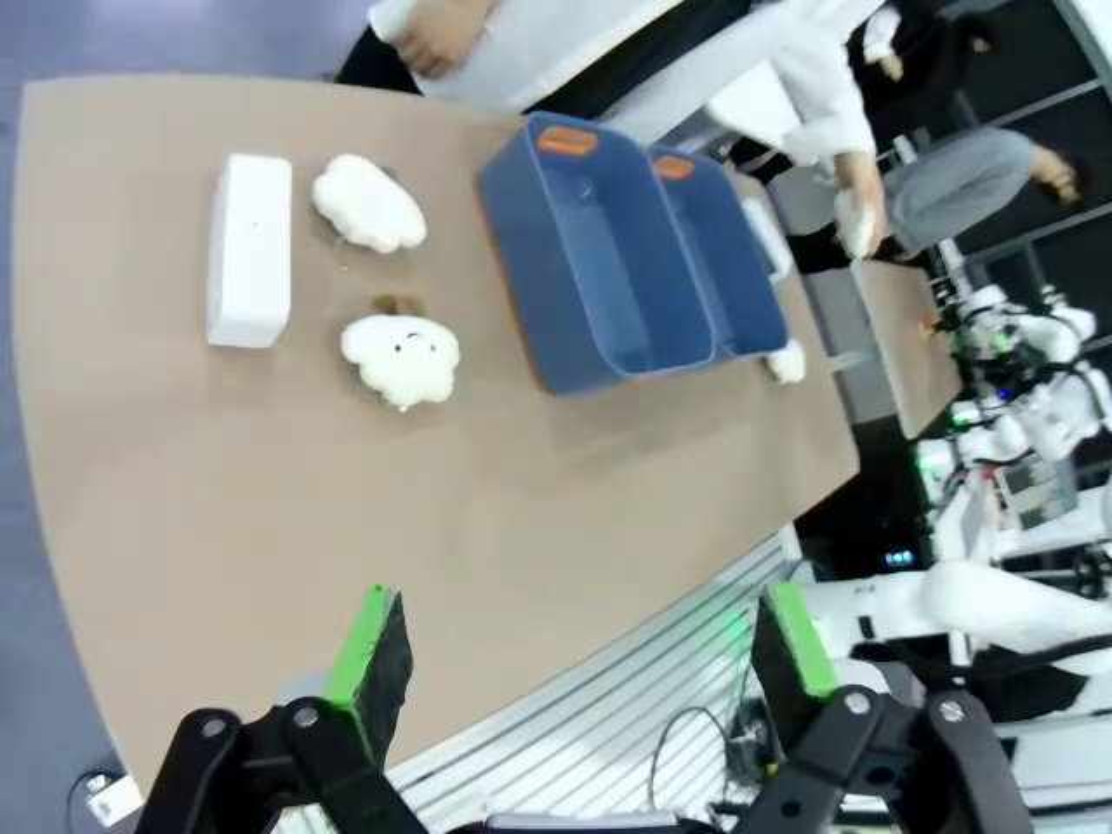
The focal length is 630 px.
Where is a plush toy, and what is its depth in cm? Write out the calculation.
Location: (407, 355)
Edges: (366, 319), (449, 397)
Size in the image = √((449 - 366)² + (397 - 319)²) = 114 px
Physical size ≈ 9.2 cm
Depth = focal length × physical size / size in the image = 630 × 9.2 / 114 = 50.8 cm
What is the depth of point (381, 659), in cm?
11.5
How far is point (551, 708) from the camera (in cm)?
69.6
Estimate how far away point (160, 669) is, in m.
0.325
